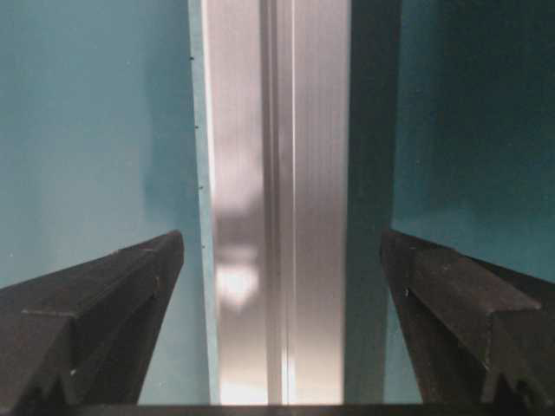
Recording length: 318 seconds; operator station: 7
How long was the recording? 318 seconds
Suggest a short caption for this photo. Silvery strip between dark gripper fingers
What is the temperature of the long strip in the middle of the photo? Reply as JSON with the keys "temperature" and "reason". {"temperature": null, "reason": "A photo can't show how warm or cold the strip is."}
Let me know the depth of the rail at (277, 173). 12.5 centimeters.
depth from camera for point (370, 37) 16.5 centimeters.
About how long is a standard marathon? A standard marathon is about 42.2 kilometres long.
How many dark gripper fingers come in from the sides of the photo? Two
